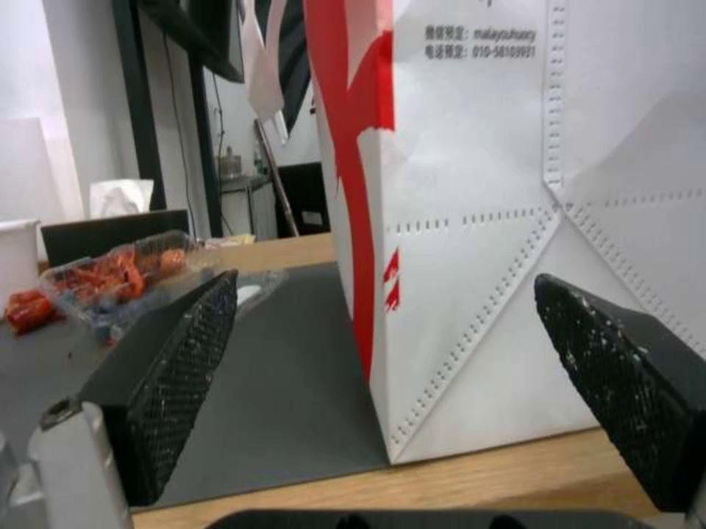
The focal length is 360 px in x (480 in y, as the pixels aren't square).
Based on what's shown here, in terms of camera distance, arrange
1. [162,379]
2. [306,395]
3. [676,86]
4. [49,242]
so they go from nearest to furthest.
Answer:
[162,379], [676,86], [306,395], [49,242]

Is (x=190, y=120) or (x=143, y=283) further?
(x=190, y=120)

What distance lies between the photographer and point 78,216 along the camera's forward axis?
75.6cm

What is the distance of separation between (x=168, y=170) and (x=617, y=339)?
3.964ft

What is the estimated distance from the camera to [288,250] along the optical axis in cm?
71.5

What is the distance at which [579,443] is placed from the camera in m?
0.176

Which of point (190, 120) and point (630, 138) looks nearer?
point (630, 138)

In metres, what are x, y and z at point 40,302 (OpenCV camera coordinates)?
(-0.399, 0.038, 0.446)

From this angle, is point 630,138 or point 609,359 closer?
point 609,359

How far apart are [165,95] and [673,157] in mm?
1233

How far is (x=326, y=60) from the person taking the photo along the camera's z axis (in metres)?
0.239

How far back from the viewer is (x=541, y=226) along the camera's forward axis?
0.168 metres

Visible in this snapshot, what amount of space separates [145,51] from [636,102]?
44.46 inches

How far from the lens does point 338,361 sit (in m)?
0.292

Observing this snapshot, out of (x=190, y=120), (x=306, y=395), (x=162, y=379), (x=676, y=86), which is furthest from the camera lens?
(x=190, y=120)

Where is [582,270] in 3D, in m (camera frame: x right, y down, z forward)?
(0.113, 0.003, 0.173)

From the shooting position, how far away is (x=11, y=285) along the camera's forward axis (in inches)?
19.06

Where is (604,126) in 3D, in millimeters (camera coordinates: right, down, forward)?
(119, -48, 165)

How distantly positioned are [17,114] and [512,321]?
97.1cm

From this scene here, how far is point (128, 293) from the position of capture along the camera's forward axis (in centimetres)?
49.9

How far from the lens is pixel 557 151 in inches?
6.46

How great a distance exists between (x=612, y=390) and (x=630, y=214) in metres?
0.118

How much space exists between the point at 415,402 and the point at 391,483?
3.2 centimetres
